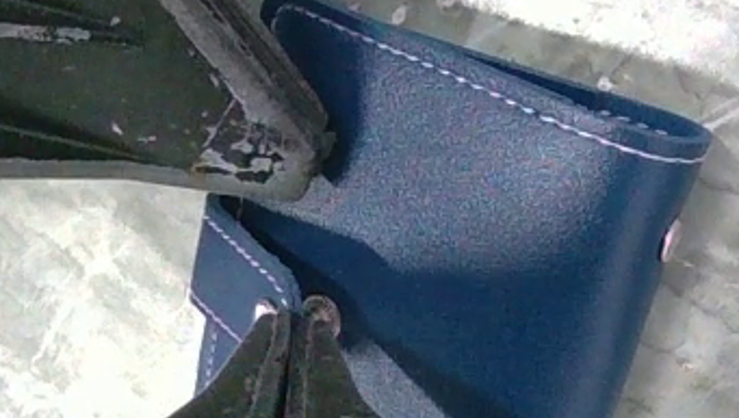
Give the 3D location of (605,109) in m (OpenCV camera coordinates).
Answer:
(0.033, -0.014, 0.134)

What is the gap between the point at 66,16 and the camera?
128mm

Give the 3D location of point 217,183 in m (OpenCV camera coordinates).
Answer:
(-0.024, -0.004, 0.146)

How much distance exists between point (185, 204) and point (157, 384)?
50 mm

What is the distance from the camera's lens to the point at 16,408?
10.26 inches

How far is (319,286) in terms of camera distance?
6.39 inches

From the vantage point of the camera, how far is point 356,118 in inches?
5.90

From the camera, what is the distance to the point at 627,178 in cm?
12.7

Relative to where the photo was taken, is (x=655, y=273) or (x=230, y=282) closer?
(x=655, y=273)

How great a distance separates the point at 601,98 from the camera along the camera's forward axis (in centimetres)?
13.4

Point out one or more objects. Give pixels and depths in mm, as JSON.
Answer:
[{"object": "card holder", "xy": [499, 224], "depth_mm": 139}]

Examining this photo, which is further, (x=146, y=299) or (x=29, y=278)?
(x=29, y=278)

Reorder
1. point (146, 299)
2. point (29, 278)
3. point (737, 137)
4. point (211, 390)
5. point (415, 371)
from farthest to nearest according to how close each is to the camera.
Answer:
point (29, 278) → point (146, 299) → point (415, 371) → point (737, 137) → point (211, 390)

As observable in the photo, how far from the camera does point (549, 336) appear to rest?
0.140 m

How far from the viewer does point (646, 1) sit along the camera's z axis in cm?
13.4

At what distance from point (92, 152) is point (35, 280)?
10.9 centimetres

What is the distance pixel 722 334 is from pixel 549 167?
0.038 m
